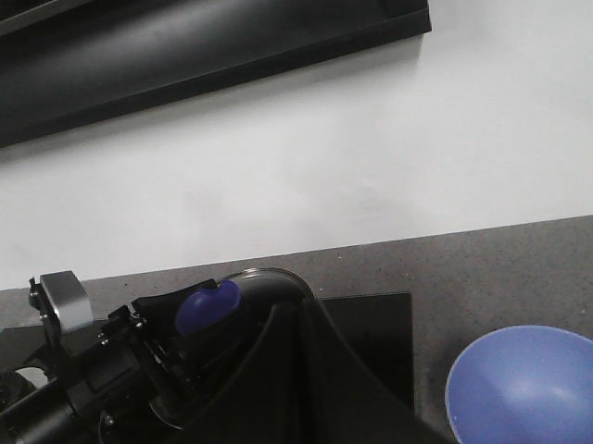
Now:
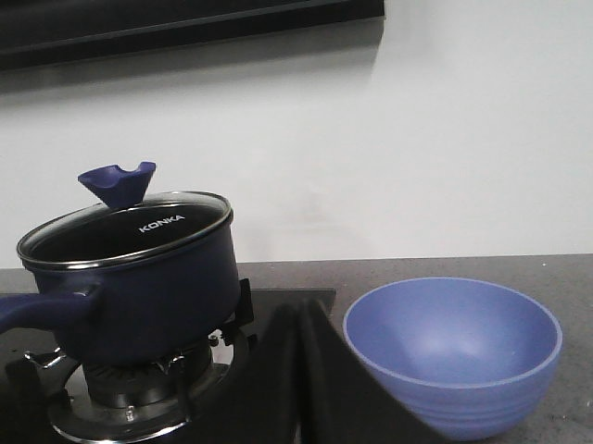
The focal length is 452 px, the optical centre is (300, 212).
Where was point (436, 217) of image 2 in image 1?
[500, 193]
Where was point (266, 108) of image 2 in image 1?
[303, 123]
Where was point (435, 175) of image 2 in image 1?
[497, 156]
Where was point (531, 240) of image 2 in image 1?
out of view
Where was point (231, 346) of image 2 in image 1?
hidden
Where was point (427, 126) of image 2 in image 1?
[484, 113]
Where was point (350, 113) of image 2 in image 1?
[396, 113]
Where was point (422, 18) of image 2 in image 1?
[468, 1]
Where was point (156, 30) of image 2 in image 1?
[172, 89]
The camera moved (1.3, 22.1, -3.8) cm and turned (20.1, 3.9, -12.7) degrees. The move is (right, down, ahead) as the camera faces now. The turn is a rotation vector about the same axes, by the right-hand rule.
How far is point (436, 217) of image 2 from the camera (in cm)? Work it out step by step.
Same point in image 1: (500, 193)
Lens distortion: small
Without the rotation = (500, 193) rotated by (-20.1, -3.9, 12.7) degrees = (457, 397)
Disparity in y = 397 − 217 = 180 px
Pixels from centre = 397 − 212 = 185 px
Depth = (focal length × move down − pixels from centre × move ahead) / disparity = (452 × 22.1 − 185 × (-3.8)) / 180 = (9989.2 − (-703)) / 180 = 10692.2 / 180 = 59.4 cm
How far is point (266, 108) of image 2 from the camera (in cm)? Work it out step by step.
Same point in image 1: (303, 123)
Lens distortion: small
Without the rotation = (303, 123) rotated by (-20.1, -3.9, 12.7) degrees = (274, 281)
Disparity in y = 281 − 108 = 173 px
Pixels from centre = 281 − 212 = 69 px
Depth = (focal length × move down − pixels from centre × move ahead) / disparity = (452 × 22.1 − 69 × (-3.8)) / 173 = (9989.2 − (-262.2)) / 173 = 10251.4 / 173 = 59.3 cm
